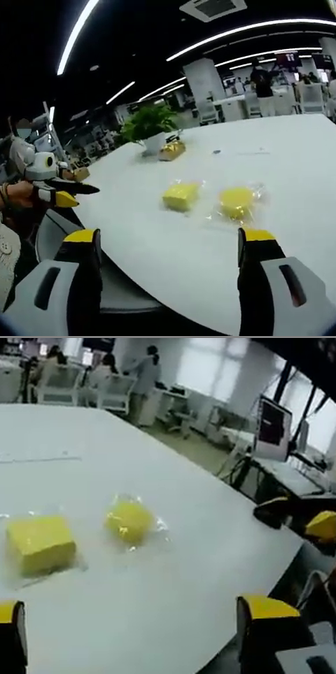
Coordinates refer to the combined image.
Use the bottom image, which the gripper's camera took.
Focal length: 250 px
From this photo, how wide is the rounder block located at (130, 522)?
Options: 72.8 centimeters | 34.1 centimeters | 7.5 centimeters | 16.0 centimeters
7.5 centimeters
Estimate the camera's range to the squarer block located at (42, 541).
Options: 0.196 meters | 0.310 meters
0.310 meters
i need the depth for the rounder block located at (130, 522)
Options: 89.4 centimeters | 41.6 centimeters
41.6 centimeters
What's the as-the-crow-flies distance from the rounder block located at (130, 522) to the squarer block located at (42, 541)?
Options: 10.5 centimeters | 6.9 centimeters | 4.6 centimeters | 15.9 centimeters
15.9 centimeters
